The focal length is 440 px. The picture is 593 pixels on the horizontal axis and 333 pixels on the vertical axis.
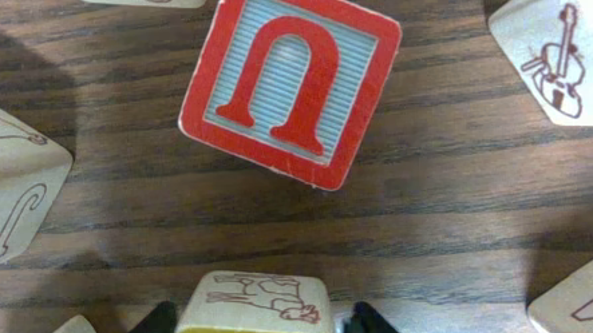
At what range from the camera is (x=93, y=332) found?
10.3 centimetres

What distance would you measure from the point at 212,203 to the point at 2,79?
59 mm

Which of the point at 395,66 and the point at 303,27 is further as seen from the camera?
the point at 395,66

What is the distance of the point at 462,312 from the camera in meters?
0.109

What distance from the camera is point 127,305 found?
0.347ft

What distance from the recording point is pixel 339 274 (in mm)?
107

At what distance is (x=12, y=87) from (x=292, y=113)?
0.074 m

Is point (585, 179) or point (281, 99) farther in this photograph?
point (585, 179)

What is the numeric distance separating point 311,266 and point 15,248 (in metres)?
0.070

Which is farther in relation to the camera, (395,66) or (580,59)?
(395,66)

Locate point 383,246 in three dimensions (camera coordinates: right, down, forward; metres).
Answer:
(0.021, 0.019, 0.106)

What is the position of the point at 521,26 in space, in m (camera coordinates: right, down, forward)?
(0.045, -0.028, 0.091)

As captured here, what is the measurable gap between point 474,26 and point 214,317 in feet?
0.277

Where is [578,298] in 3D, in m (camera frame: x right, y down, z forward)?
(0.062, 0.029, 0.100)

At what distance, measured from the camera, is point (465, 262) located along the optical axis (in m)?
0.108

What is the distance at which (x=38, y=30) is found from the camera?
0.098 meters

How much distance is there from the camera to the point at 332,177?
2.90 inches

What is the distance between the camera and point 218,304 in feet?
0.278

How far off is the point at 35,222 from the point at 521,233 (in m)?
0.116

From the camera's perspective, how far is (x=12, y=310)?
0.105 meters

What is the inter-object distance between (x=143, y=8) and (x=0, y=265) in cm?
7.4
